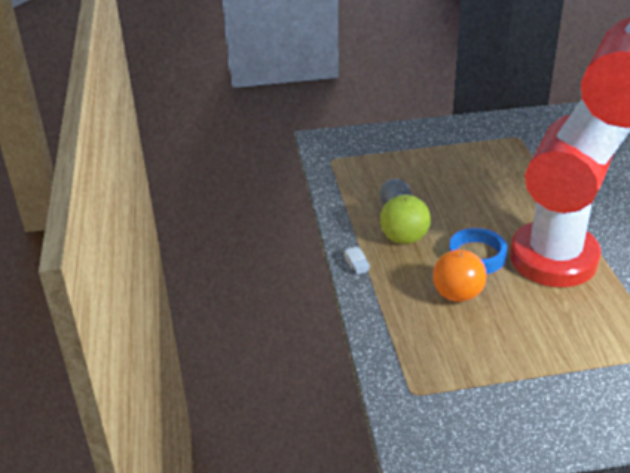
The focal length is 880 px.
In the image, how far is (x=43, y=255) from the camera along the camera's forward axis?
808 mm

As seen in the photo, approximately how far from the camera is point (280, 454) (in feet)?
7.337

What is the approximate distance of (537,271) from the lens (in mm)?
1384

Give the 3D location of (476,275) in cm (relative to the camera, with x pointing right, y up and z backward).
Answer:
(24.5, -6.0, -132.9)

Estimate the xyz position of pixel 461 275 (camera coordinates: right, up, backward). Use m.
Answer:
(0.221, -0.059, -1.325)

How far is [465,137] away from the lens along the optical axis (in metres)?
1.759

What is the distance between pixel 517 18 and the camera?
7.590 ft

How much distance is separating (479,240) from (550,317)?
205mm

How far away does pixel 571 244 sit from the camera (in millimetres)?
1374

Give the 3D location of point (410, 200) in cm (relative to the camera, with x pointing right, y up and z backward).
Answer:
(16.0, 6.1, -146.0)

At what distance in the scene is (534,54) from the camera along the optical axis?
7.830 ft

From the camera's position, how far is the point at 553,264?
1385 mm

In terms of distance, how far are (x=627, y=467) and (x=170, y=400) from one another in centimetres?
95.1

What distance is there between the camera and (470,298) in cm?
134.6

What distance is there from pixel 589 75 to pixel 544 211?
0.960ft
